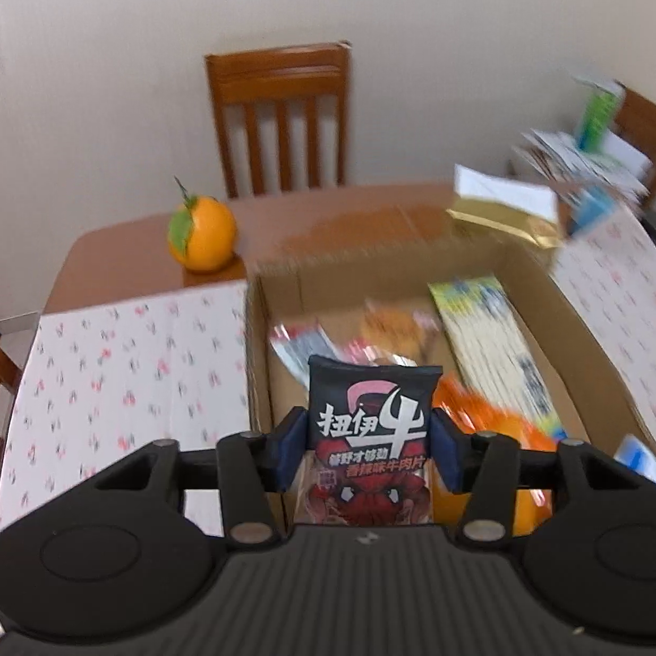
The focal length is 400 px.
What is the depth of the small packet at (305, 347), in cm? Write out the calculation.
True span ≈ 4.3 cm
Endpoints: (283, 363), (325, 333)
Span in the image = sqrt((325 - 283)^2 + (363 - 333)^2) = 52 px
Distance from the camera = focal length * true span / span in the image = 400 * 4.3 / 52 = 33.1 cm
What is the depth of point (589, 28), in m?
0.943
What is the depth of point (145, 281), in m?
0.406
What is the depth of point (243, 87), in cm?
87.6
